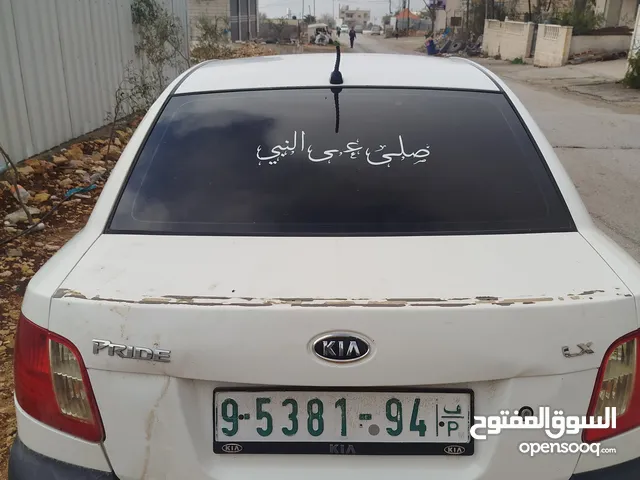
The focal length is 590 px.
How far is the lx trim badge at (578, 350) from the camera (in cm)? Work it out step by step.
Edge pixels: (562, 353), (592, 347)
Physical size ≈ 6.2 cm
Apparent size = sqrt((592 - 562)^2 + (353 - 347)^2) = 31 px
Distance from the camera = focal length * physical size / apparent size = 590 * 6.2 / 31 = 118.0 cm
